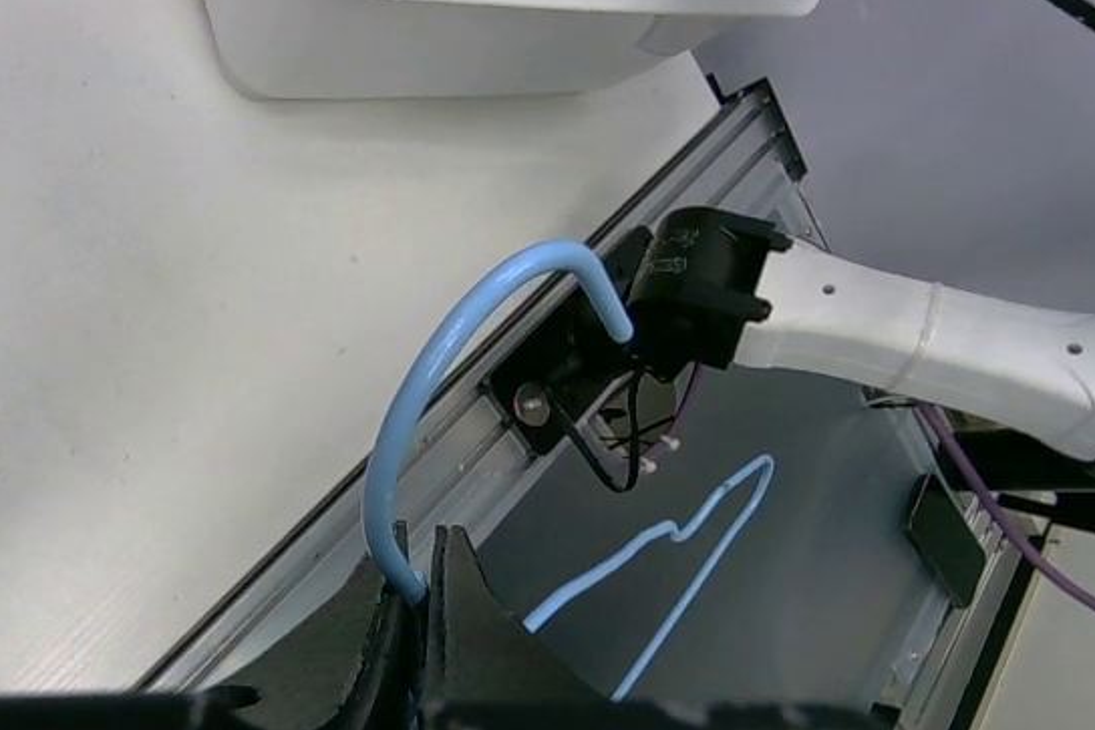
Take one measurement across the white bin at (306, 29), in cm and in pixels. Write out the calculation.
True size ≈ 28.5 cm
Opposite edges: (214, 29), (721, 29)
Size in pixels = 721 - 214 = 507 px
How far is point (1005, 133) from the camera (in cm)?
59.0
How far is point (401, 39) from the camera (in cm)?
37.3
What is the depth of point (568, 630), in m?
0.553
